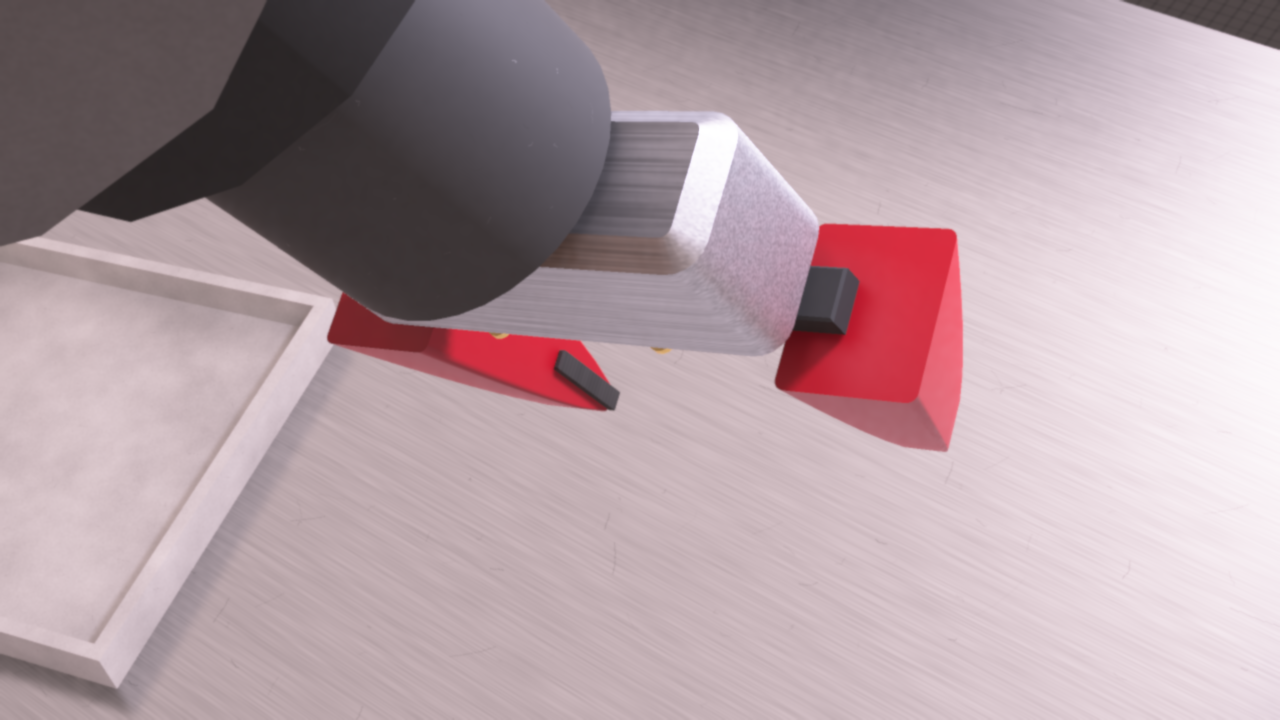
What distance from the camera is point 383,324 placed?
32.7 centimetres

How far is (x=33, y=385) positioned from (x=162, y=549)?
142mm

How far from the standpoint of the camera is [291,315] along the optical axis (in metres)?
0.795

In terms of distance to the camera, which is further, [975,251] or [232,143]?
[975,251]

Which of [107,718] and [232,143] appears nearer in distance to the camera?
[232,143]

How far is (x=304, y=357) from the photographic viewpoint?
77.1 centimetres

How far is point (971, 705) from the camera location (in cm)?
63.6

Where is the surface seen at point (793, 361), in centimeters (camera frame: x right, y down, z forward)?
(2.5, 0.0, 28.0)

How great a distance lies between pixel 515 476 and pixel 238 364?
15.0 cm

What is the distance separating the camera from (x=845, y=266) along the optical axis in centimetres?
28.2

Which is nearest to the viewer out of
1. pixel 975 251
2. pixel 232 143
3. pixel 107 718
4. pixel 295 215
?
pixel 232 143

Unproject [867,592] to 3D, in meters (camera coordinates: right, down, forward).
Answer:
(0.089, 0.091, 0.674)

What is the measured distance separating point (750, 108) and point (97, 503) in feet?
1.206

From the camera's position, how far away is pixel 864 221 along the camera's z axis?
80.9 cm

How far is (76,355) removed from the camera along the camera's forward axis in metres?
0.803

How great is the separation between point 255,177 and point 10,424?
608 mm

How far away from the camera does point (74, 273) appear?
835 mm

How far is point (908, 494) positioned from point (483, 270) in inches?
18.88

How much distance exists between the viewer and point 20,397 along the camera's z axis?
0.789 meters

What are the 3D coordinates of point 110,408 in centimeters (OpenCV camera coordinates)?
(-23.8, 2.2, 77.9)

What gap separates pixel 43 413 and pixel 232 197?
0.597 m

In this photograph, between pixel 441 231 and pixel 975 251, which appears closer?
pixel 441 231

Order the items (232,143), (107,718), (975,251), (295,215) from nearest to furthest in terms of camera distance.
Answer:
1. (232,143)
2. (295,215)
3. (107,718)
4. (975,251)
